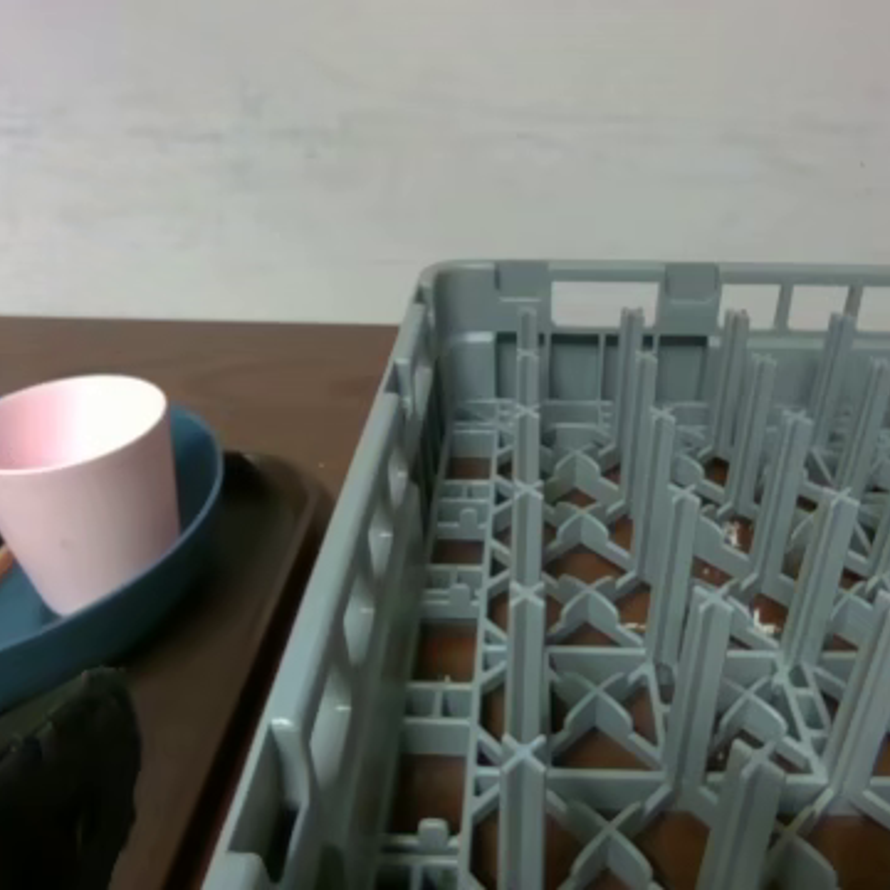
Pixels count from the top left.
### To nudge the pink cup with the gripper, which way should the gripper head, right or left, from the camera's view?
left

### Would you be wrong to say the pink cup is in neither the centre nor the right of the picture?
no

